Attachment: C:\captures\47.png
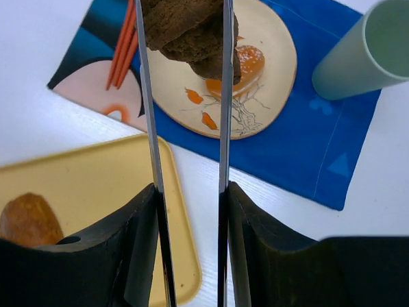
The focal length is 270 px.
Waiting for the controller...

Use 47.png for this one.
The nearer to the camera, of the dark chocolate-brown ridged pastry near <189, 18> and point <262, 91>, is the dark chocolate-brown ridged pastry near <189, 18>.
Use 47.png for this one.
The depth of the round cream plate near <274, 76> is 36.6cm.
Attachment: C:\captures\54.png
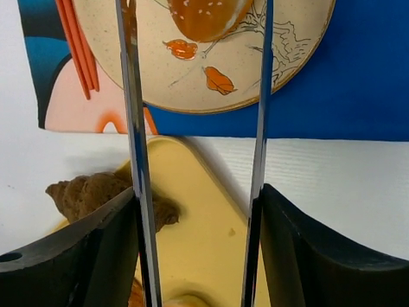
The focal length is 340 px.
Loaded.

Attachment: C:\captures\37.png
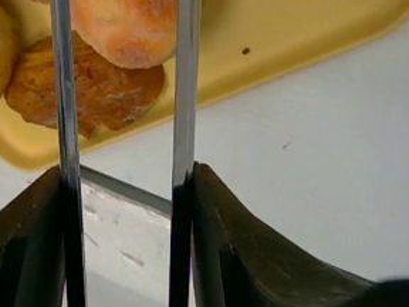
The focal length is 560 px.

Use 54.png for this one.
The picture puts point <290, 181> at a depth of 25.1cm.
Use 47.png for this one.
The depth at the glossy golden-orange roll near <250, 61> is 32.4cm.
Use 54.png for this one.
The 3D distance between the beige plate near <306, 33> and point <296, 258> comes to 15.5cm.
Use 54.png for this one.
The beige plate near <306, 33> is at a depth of 19.8cm.
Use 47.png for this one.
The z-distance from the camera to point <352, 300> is 3.0cm.
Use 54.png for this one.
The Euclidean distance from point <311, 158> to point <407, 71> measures 8.1cm.
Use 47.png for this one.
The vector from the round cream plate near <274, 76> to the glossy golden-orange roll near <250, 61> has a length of 5.8cm.
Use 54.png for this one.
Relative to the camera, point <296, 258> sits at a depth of 8.2cm.
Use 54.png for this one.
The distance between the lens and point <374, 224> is 23.1cm.
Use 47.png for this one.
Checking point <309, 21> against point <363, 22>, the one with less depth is point <363, 22>.
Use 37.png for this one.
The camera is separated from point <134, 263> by 39.2cm.
